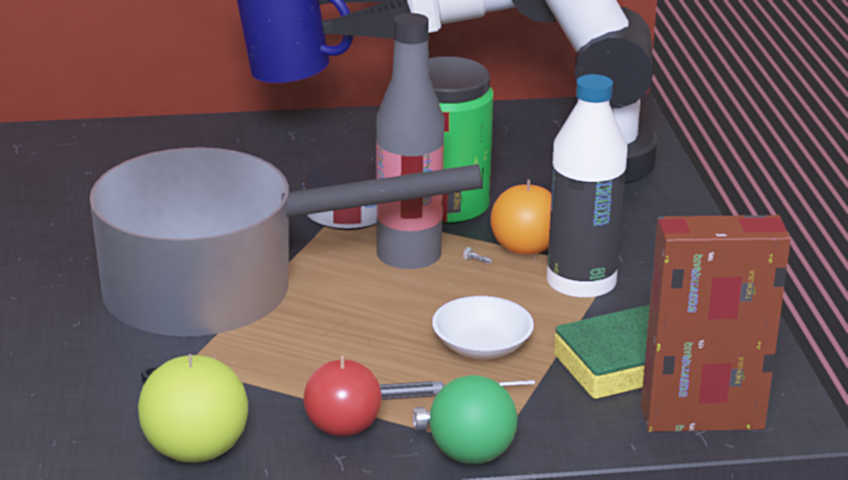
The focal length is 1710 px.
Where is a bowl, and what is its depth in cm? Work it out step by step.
Location: (482, 326)
Edges: (434, 327), (532, 327)
Apparent span = 532 - 434 = 98 px
True span ≈ 8.2 cm
Depth = focal length × true span / apparent span = 1710 × 8.2 / 98 = 143.1 cm
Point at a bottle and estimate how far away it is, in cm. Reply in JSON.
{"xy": [410, 150], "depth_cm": 149.1}
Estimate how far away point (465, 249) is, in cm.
156.0
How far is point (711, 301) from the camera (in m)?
1.281
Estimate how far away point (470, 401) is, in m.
1.263
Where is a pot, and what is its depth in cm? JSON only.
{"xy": [214, 205], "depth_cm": 157.0}
